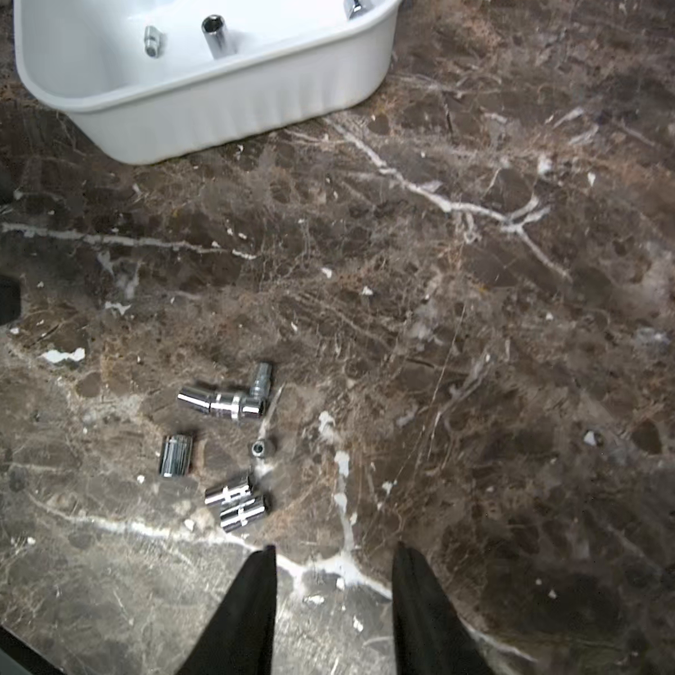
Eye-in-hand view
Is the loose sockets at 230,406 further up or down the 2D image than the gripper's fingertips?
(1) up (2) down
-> (1) up
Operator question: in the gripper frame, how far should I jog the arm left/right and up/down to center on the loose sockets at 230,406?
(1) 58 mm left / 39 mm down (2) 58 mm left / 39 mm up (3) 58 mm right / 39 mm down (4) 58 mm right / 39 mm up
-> (1) 58 mm left / 39 mm down
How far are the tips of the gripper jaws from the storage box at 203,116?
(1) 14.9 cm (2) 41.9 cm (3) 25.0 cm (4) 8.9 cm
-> (3) 25.0 cm
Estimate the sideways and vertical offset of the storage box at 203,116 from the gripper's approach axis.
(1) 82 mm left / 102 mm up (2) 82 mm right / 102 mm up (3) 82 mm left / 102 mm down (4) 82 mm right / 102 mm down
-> (1) 82 mm left / 102 mm up
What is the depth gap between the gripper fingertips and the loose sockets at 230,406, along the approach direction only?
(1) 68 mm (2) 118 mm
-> (2) 118 mm
